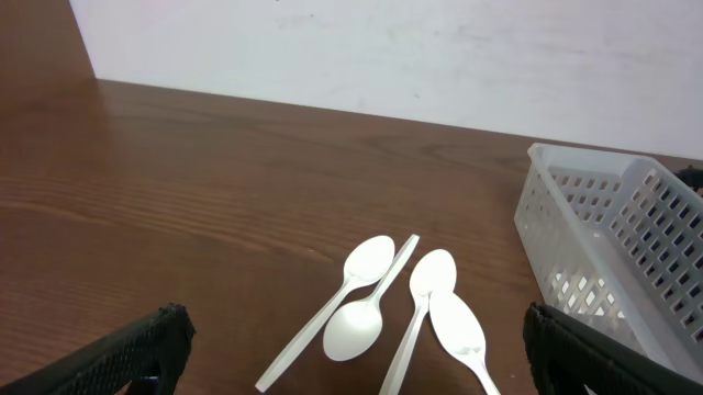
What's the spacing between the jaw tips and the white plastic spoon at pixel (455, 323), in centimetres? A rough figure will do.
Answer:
21 cm.
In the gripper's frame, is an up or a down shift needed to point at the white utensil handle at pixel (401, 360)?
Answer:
Down.
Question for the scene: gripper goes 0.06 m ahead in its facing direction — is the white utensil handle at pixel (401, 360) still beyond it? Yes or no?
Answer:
Yes.
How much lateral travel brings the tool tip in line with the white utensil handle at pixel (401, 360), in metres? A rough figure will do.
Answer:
Right: 0.03 m.
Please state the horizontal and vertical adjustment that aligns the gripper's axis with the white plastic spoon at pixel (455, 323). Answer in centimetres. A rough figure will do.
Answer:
Right: 8 cm; down: 14 cm.
